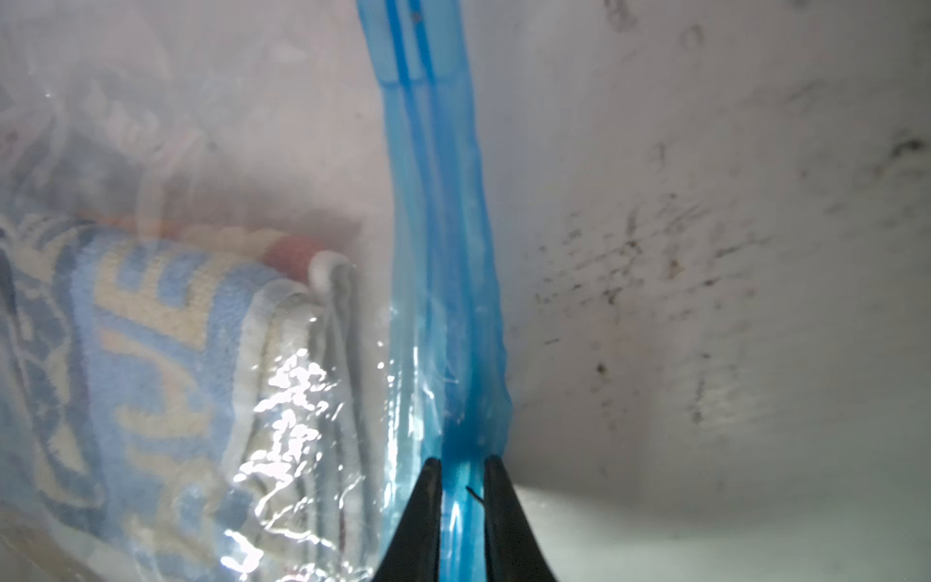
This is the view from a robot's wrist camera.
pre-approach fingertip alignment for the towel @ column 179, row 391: left 0.088m / up 0.016m
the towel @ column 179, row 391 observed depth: 0.100m
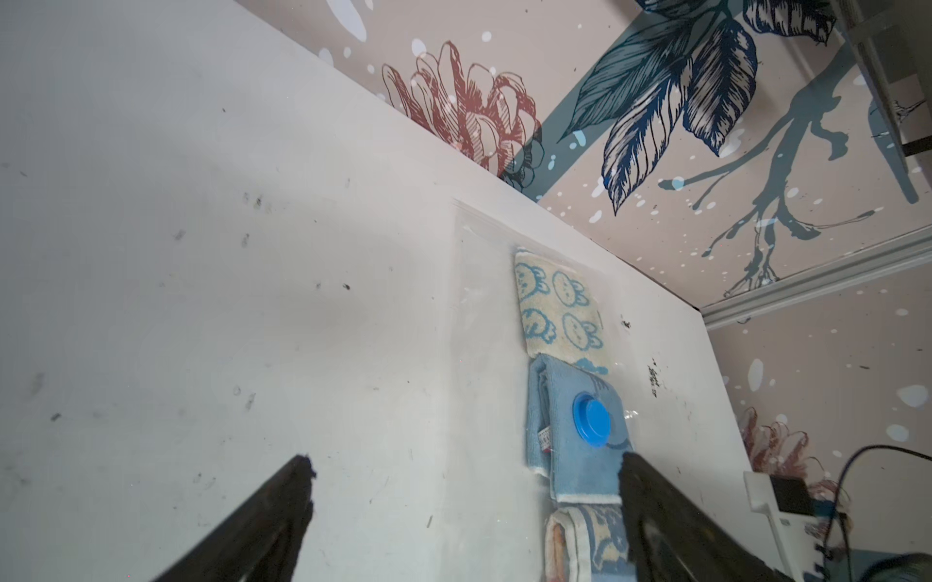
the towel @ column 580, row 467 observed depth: 0.328m
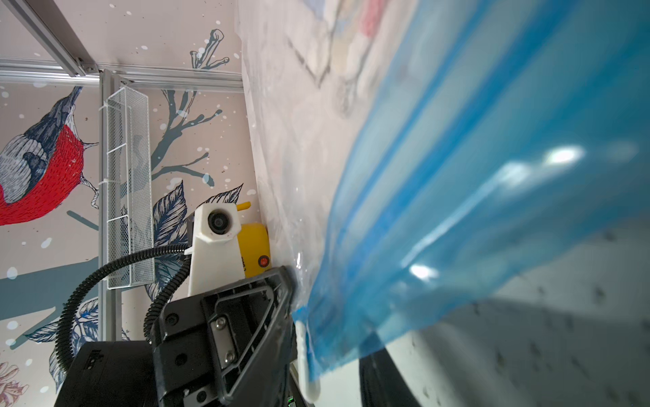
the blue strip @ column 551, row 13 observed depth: 0.042m
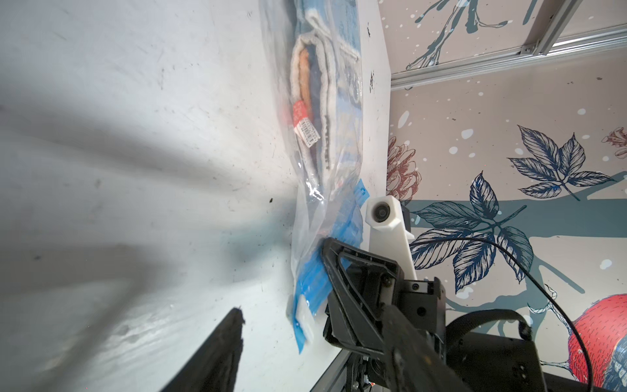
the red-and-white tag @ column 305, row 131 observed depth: 0.169m
